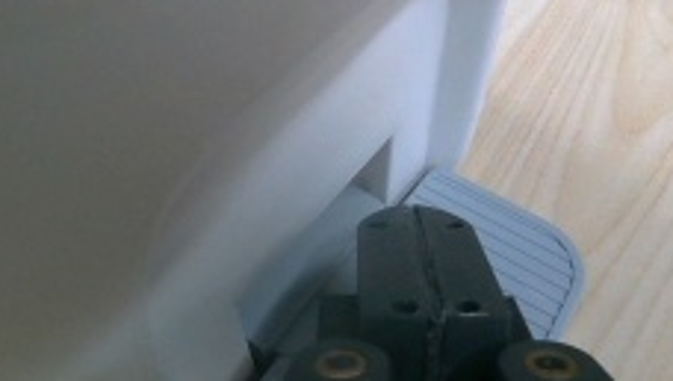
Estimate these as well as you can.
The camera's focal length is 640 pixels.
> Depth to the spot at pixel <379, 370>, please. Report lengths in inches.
2.7 inches from the camera.
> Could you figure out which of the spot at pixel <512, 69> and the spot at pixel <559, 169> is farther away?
The spot at pixel <512, 69> is further away.
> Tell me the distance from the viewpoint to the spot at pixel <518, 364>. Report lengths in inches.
Roughly 2.8 inches.
